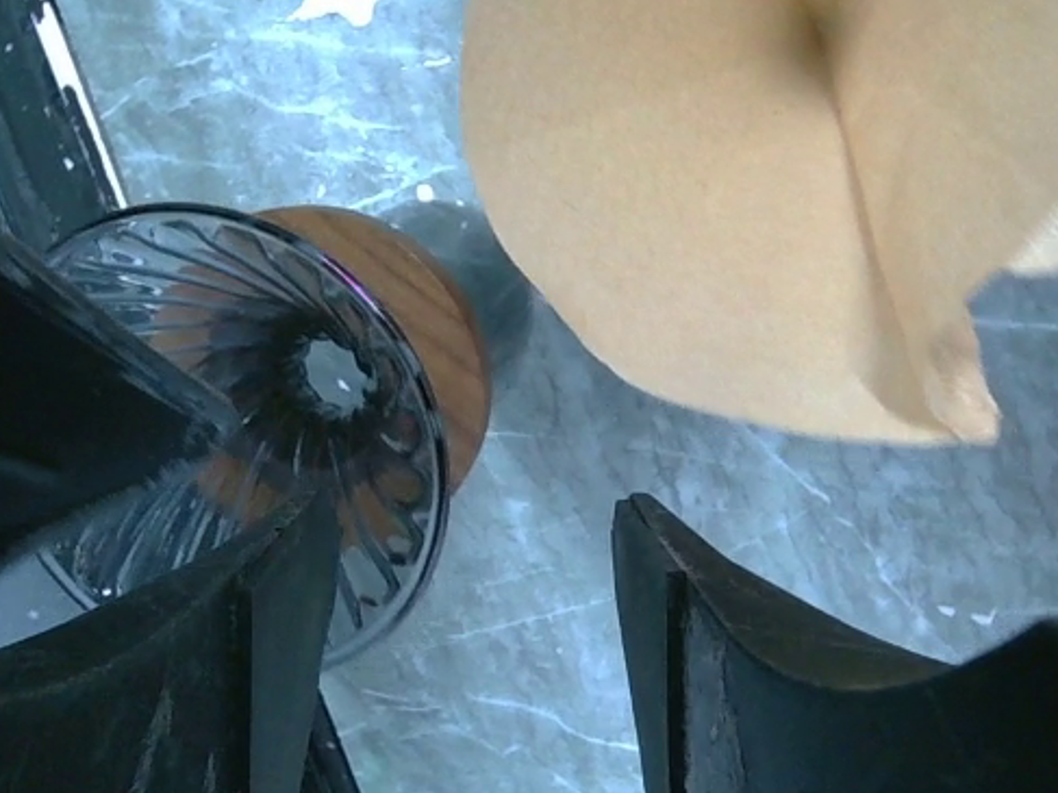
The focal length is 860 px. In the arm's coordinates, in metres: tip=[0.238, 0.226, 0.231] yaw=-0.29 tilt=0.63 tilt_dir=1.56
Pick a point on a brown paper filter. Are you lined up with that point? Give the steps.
Brown paper filter: at (776, 118)
Spot straight below the gripper: (606, 296)
Offset right in the picture ≈ 0.047 m
Offset up in the picture ≈ 0.065 m
Picture right, in the arm's axes = (cos(yaw), sin(yaw)) = (cos(-0.29), sin(-0.29)) = (0.958, -0.286)
Picture up, in the arm's axes = (-sin(yaw), cos(yaw)) = (0.286, 0.958)
Move = offset right · picture right + offset up · picture up = 0.047 · (0.958, -0.286) + 0.065 · (0.286, 0.958) = (0.064, 0.049) m
Target = tip + move = (0.238, 0.226) + (0.064, 0.049) = (0.302, 0.275) m
Distance to move = √(0.064² + 0.049²) = 0.081 m
Lined up (within 0.02 m)? 0.081 ≥ 0.02, so no
